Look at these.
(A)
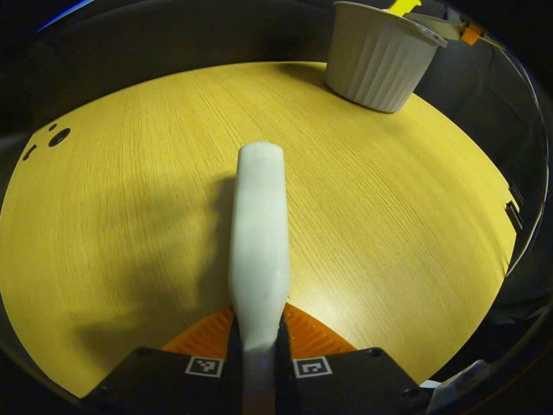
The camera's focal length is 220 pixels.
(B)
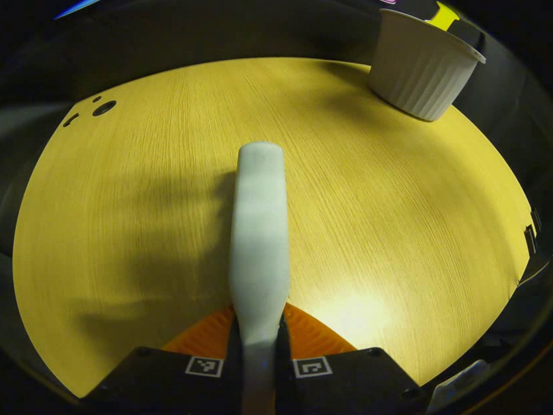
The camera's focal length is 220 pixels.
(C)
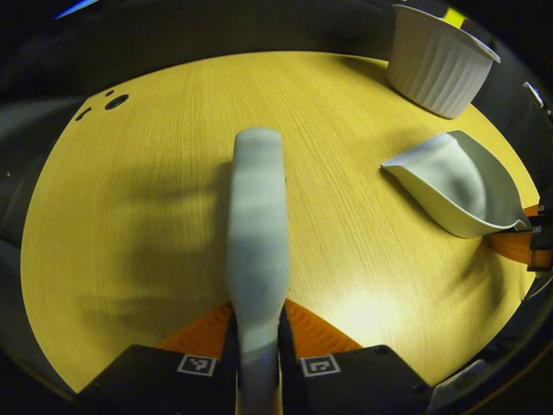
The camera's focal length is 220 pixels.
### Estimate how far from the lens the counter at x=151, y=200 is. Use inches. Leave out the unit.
6.5

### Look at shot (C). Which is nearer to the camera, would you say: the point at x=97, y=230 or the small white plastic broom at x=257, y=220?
small white plastic broom at x=257, y=220

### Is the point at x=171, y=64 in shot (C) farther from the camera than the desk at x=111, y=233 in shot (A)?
Yes

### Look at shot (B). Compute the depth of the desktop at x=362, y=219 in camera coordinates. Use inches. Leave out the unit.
7.1

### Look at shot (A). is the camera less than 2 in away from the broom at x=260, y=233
No

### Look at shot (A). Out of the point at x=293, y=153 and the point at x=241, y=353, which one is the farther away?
point at x=293, y=153

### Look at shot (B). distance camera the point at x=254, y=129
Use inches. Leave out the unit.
8.9

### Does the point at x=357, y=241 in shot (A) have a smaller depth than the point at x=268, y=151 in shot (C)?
No

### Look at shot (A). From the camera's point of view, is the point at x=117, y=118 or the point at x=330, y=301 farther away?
point at x=117, y=118

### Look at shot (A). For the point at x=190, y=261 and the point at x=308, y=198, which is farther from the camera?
point at x=308, y=198

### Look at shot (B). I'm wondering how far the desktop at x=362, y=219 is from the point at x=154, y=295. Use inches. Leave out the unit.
7.5

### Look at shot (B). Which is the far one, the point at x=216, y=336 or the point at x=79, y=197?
point at x=79, y=197

